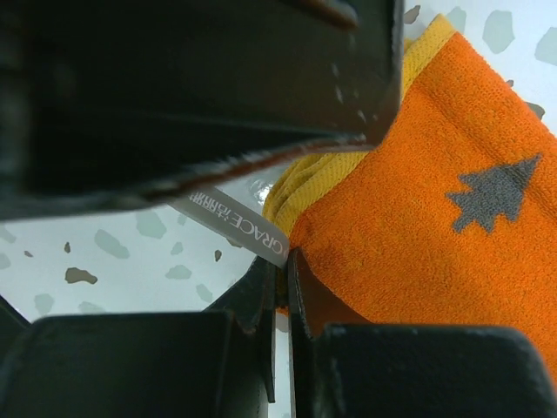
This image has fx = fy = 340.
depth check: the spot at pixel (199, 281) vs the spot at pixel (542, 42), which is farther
spot at pixel (199, 281)
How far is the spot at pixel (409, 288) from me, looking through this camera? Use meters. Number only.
0.151
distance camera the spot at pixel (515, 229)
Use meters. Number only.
0.143
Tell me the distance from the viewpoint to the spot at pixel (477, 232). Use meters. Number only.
0.145
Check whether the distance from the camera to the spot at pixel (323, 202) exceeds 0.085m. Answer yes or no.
yes
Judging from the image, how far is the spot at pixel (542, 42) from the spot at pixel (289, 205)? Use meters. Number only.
0.121
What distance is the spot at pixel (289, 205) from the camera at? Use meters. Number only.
0.136
